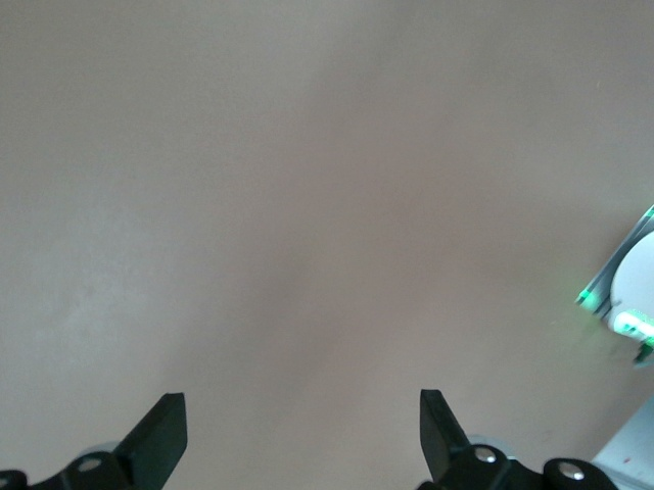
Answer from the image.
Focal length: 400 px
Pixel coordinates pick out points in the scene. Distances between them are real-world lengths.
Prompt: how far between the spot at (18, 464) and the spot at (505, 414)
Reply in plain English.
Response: roughly 0.627 metres

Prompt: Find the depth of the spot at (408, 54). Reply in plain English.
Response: It's about 0.384 metres away.

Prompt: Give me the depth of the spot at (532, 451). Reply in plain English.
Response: Somewhere near 0.624 metres.

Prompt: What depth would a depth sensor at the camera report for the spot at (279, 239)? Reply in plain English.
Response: The depth is 0.422 metres.

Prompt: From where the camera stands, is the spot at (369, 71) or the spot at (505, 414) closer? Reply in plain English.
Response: The spot at (369, 71) is the nearer one.

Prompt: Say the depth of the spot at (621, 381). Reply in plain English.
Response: Depth: 0.609 metres.

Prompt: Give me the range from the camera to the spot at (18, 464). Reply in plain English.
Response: Looks like 0.448 metres.

